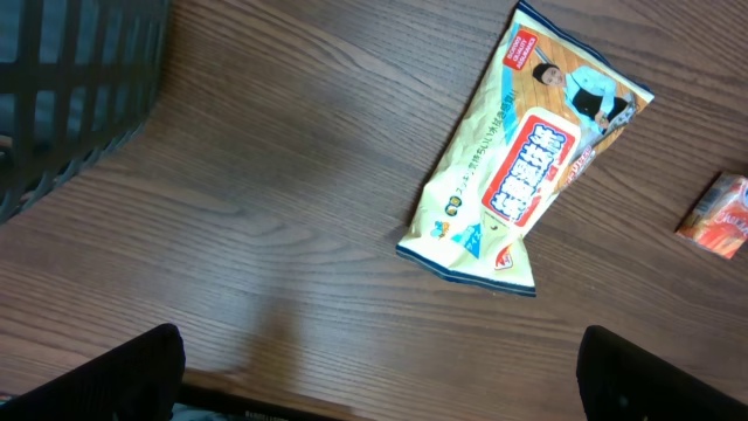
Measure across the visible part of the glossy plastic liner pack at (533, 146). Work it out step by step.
Actual span ≈ 22.7 cm
Edge pixels: (459, 282), (588, 47)
Apparent span = sqrt((588 - 459)^2 + (282 - 47)^2) = 268 px
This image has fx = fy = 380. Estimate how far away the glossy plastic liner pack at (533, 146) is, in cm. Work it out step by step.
Depth = focal length * actual span / apparent span = 380 * 22.7 / 268 = 32.2 cm
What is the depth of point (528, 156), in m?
0.308
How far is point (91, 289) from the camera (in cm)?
33.9
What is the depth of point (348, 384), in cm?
41.1
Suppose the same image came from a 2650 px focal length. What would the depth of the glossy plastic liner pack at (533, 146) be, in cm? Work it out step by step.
Depth = focal length * actual span / apparent span = 2650 * 22.7 / 268 = 224.5 cm
